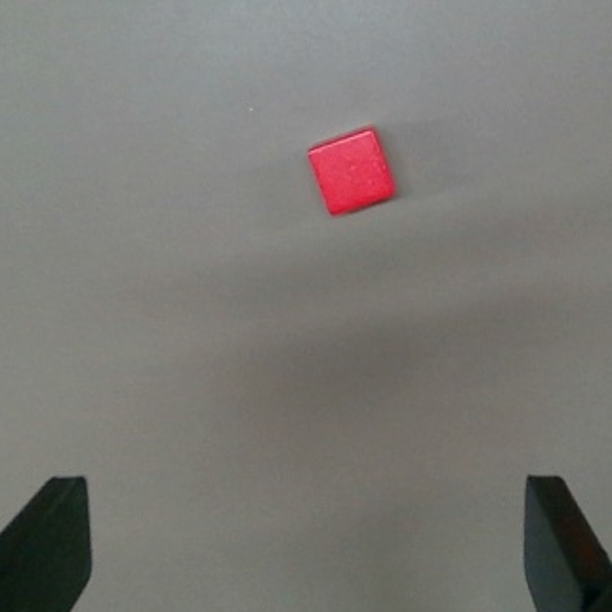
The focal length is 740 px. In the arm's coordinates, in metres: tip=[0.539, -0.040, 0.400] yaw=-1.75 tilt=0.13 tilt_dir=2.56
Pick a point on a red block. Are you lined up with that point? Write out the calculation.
Red block: pixel (351, 168)
Spot straight below the gripper: (365, 197)
Error right in the image ≈ -0.010 m
Error up in the image ≈ 0.021 m
Image right, in the arm's axes = (cos(yaw), sin(yaw)) = (cos(-1.75), sin(-1.75)) = (-0.178, -0.984)
Image up, in the arm's axes = (-sin(yaw), cos(yaw)) = (0.984, -0.178)
Move = error right · image right + error up · image up = -0.010 · (-0.178, -0.984) + 0.021 · (0.984, -0.178) = (0.022, 0.006) m
New position = tip + move = (0.539, -0.040) + (0.022, 0.006) = (0.561, -0.034) m
Distance to move = √(0.022² + 0.006²) = 0.023 m
Lined up (within 0.02 m)? 0.023 ≥ 0.02, so no
